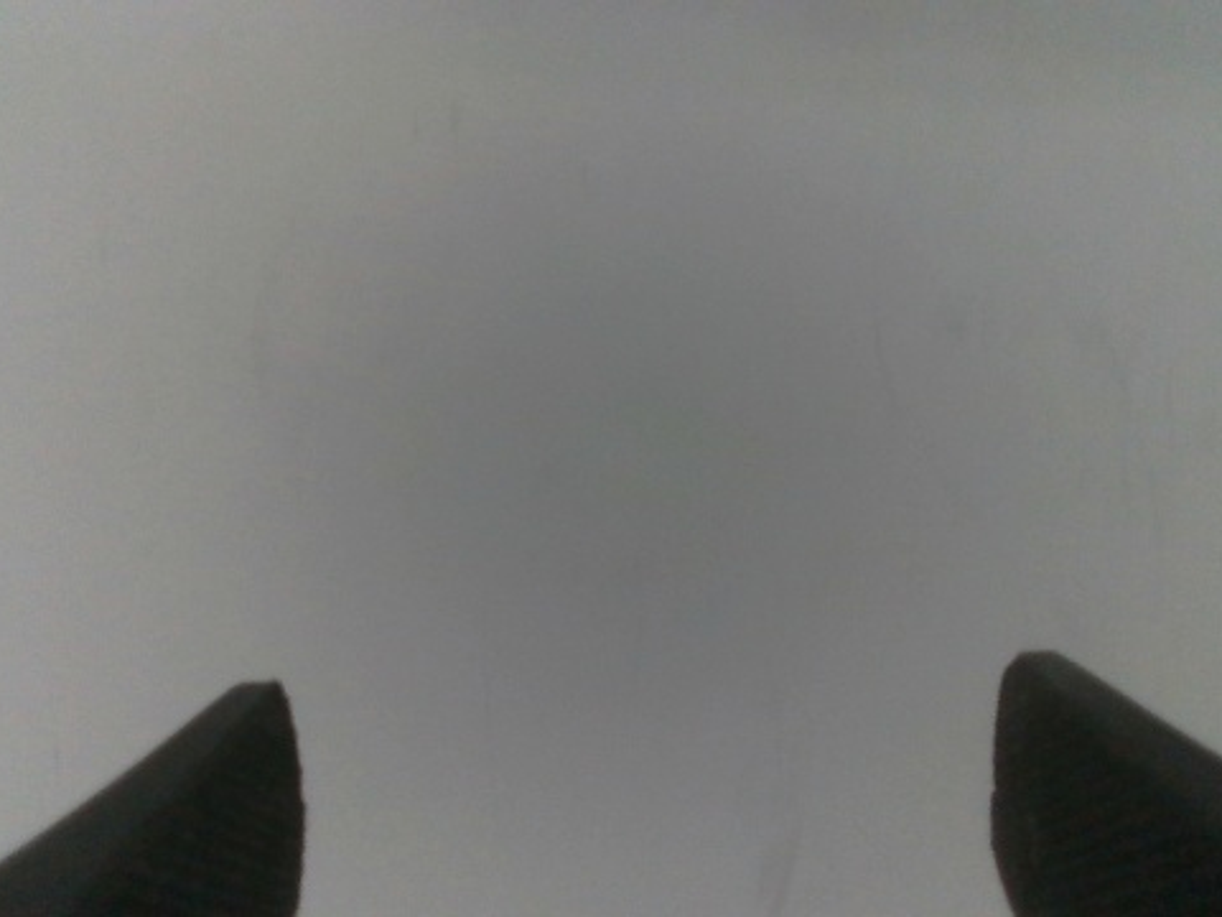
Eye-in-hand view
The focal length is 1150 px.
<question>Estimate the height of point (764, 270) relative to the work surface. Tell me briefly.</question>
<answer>Its height is 0.0 centimeters.</answer>
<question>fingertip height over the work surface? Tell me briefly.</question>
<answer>The drop is 16.9 centimeters.</answer>
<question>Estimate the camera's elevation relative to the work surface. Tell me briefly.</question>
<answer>The camera is at 29.0 centimeters.</answer>
